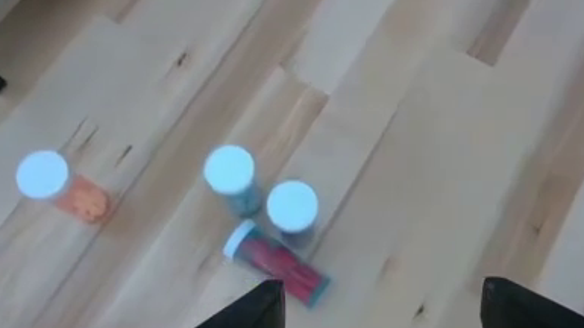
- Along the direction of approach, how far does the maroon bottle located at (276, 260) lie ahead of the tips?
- 6.8 in.
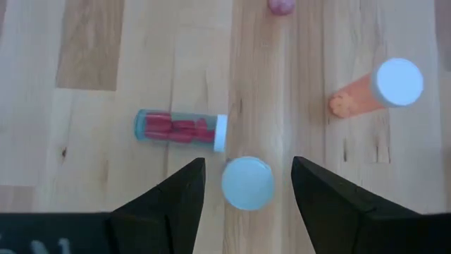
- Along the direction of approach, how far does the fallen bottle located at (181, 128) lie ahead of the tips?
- 2.2 in.
